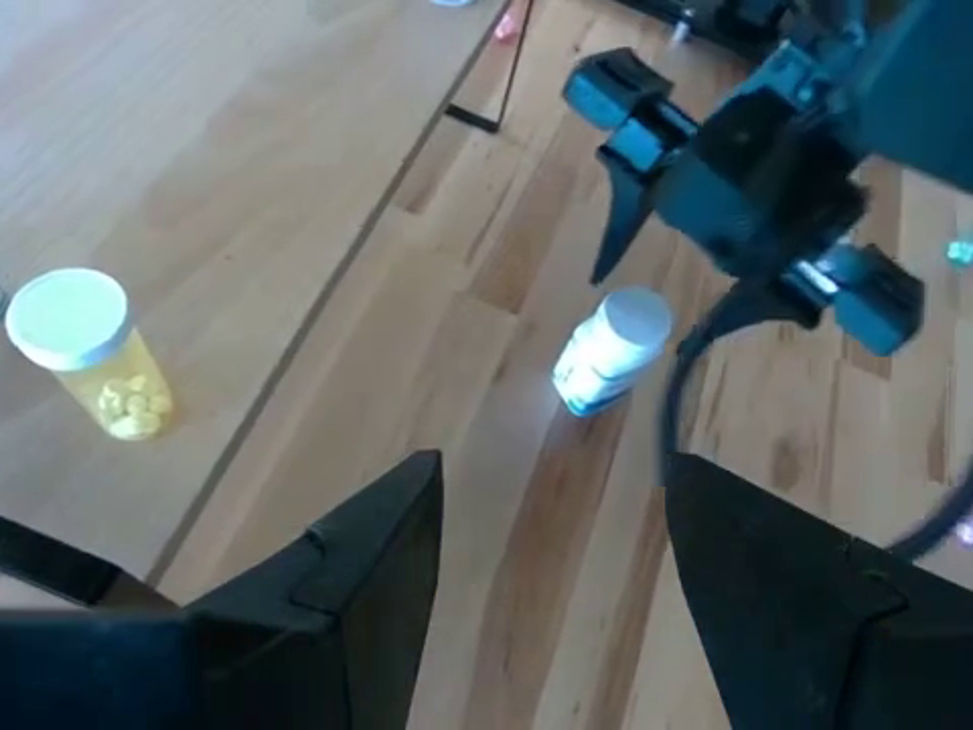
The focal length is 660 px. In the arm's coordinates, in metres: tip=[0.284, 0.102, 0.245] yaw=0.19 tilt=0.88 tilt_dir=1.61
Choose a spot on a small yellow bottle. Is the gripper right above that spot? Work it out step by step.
Small yellow bottle: at (71, 331)
Going straight down, the gripper lands at: (438, 657)
Offset right in the picture ≈ -0.109 m
Offset up in the picture ≈ 0.048 m
Picture right, in the arm's axes = (cos(yaw), sin(yaw)) = (cos(0.19), sin(0.19)) = (0.982, 0.189)
Picture up, in the arm's axes = (-sin(yaw), cos(yaw)) = (-0.189, 0.982)
Move = offset right · picture right + offset up · picture up = -0.109 · (0.982, 0.189) + 0.048 · (-0.189, 0.982) = (-0.116, 0.027) m
Goal = tip + move = (0.284, 0.102) + (-0.116, 0.027) = (0.168, 0.129) m
Distance to move = √((-0.116)² + 0.027²) = 0.119 m
Lined up (within 0.02 m)? 0.119 ≥ 0.02, so no
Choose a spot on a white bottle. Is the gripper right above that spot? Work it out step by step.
White bottle: at (617, 341)
Going straight down, the gripper lands at: (438, 657)
Offset right in the picture ≈ 0.078 m
Offset up in the picture ≈ 0.145 m
Picture right, in the arm's axes = (cos(yaw), sin(yaw)) = (cos(0.19), sin(0.19)) = (0.982, 0.189)
Picture up, in the arm's axes = (-sin(yaw), cos(yaw)) = (-0.189, 0.982)
Move = offset right · picture right + offset up · picture up = 0.078 · (0.982, 0.189) + 0.145 · (-0.189, 0.982) = (0.049, 0.157) m
Goal = tip + move = (0.284, 0.102) + (0.049, 0.157) = (0.333, 0.259) m
Distance to move = √(0.049² + 0.157²) = 0.164 m
Lined up (within 0.02 m)? 0.164 ≥ 0.02, so no
